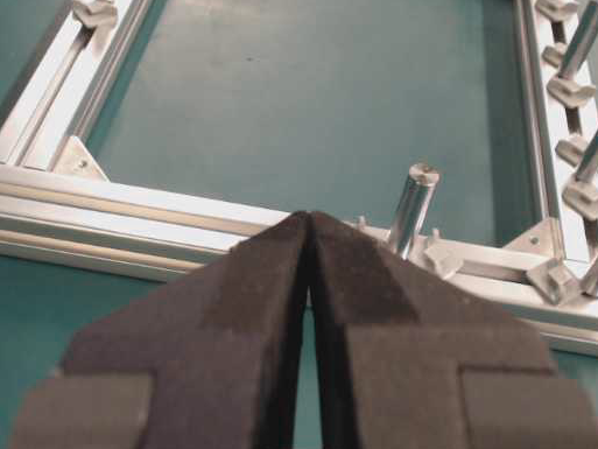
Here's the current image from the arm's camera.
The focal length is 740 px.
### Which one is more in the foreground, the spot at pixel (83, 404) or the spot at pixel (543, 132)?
spot at pixel (83, 404)

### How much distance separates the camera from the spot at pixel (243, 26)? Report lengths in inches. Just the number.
19.0

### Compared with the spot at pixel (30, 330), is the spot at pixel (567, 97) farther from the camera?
Yes.

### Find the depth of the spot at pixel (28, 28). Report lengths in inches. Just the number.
17.9

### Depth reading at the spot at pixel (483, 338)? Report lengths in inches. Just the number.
3.2

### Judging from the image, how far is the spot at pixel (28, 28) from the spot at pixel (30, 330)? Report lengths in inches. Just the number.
8.7

